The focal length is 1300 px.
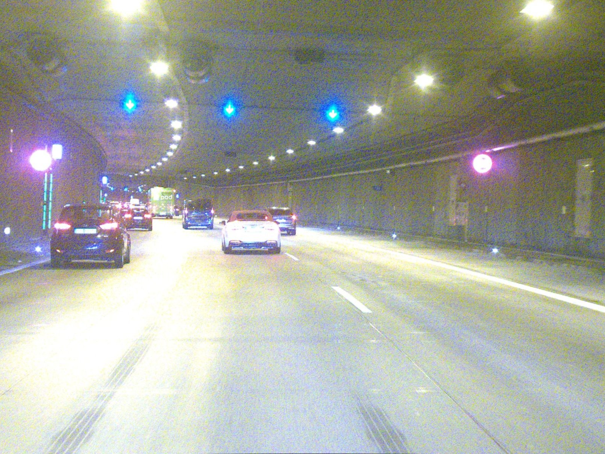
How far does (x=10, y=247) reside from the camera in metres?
38.1

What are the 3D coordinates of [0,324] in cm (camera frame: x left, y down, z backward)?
(384, 123, -1650)

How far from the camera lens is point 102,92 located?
4369cm

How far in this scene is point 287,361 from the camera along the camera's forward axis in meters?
12.7

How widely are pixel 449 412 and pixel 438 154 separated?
4966 centimetres

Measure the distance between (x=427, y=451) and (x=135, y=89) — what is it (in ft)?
118

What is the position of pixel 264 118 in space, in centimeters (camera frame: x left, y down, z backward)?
(150, -432, -5183)

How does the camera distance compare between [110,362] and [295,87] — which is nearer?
[110,362]

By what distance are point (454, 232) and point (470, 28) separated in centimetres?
2972

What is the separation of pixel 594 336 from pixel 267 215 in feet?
82.0

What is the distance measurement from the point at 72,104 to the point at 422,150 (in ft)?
62.1

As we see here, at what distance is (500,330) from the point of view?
53.5 feet

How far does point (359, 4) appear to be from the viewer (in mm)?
22344

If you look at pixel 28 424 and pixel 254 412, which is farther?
pixel 254 412

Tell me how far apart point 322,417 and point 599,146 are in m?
26.2

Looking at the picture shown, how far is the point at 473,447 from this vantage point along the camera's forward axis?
822 centimetres

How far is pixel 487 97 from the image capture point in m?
41.9

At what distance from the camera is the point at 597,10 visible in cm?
2077

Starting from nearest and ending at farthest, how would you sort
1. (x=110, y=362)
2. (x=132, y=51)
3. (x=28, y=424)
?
(x=28, y=424) → (x=110, y=362) → (x=132, y=51)

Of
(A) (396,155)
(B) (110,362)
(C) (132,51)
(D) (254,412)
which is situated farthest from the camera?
(A) (396,155)

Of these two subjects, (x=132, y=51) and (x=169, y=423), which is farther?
(x=132, y=51)

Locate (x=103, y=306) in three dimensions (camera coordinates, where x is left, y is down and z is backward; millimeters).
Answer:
(2997, 1188, -19457)

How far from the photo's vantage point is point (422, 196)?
62.5m
